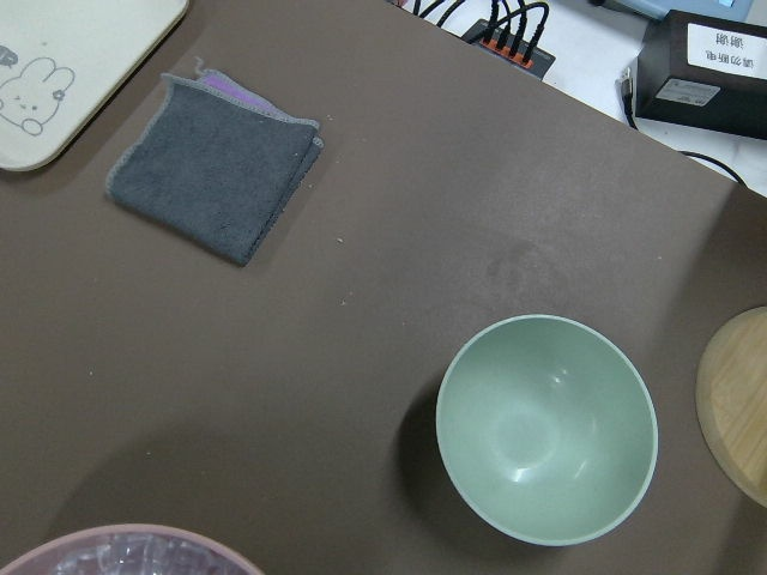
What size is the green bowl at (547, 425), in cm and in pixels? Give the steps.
True size ≈ 13.3 cm
Edge pixels: (464, 347), (630, 513)
Apparent size = √((630 − 464)² + (513 − 347)²) = 235 px
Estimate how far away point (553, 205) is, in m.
0.44
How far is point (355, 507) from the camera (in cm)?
36.5
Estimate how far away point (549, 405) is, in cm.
38.0
